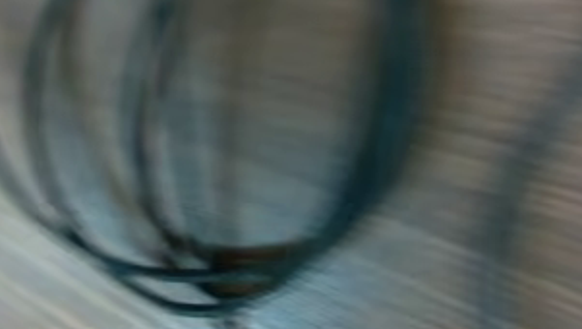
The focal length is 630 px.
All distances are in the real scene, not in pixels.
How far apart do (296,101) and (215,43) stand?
0.097 ft

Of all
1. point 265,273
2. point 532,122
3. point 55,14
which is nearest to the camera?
point 532,122

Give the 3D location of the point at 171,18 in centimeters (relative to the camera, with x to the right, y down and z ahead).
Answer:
(-3.5, -4.3, 18.3)

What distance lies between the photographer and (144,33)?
0.19m

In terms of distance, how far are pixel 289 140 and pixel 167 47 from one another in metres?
0.05

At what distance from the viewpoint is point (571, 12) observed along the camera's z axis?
0.448ft

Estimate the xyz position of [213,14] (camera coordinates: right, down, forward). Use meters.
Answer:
(-0.022, -0.042, 0.175)

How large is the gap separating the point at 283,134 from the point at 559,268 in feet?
0.23

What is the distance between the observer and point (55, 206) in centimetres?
22.6

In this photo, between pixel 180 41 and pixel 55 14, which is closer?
pixel 180 41

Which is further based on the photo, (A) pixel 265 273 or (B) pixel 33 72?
(B) pixel 33 72

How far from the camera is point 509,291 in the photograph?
0.503 feet

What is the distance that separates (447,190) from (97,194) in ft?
0.39

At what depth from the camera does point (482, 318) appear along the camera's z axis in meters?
0.16

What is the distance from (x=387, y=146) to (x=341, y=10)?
0.04m

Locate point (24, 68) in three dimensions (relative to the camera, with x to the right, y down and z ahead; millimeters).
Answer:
(-98, -36, 219)

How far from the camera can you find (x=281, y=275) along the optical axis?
0.18 m

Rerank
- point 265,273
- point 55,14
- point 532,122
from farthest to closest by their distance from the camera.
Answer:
point 55,14 > point 265,273 > point 532,122

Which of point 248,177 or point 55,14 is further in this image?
point 55,14

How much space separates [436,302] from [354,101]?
0.173 feet

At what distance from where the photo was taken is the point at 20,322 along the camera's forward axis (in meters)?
0.25

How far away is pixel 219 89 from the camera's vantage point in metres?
0.18

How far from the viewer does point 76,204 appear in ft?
0.72
